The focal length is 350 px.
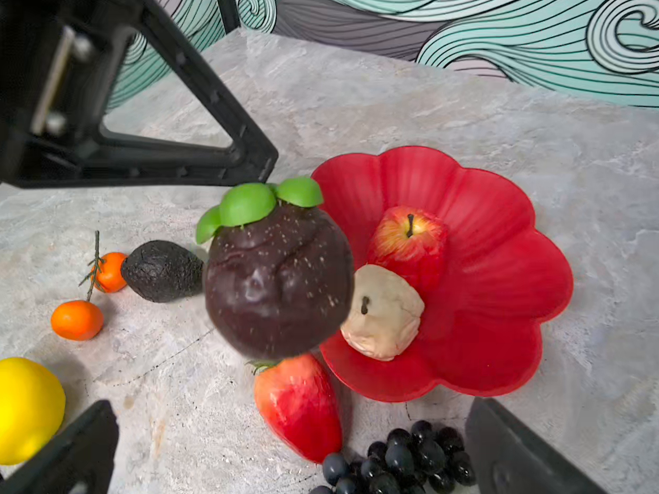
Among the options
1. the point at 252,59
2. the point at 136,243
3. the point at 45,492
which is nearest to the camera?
the point at 45,492

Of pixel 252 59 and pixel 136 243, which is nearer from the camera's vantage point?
pixel 136 243

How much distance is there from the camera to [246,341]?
11.8 cm

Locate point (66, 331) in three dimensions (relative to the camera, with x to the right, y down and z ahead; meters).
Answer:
(-0.246, 0.073, 0.313)

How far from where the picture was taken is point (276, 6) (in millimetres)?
705

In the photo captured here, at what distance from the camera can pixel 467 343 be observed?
1.014 feet

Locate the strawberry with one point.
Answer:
[299, 405]

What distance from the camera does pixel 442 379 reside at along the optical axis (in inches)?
10.23

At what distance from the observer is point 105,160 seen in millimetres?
98

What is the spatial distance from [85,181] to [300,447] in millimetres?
227

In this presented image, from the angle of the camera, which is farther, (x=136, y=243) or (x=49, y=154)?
(x=136, y=243)

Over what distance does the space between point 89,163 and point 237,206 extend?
46 mm

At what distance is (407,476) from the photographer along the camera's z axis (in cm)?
23.9

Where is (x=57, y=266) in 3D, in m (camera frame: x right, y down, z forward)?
(-0.326, 0.022, 0.394)

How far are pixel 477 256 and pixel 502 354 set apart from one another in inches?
4.16

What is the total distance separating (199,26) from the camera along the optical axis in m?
0.728

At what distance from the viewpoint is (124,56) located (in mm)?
94

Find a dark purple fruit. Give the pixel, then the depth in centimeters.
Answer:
(277, 281), 11.3 centimeters

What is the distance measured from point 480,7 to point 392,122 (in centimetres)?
21.5
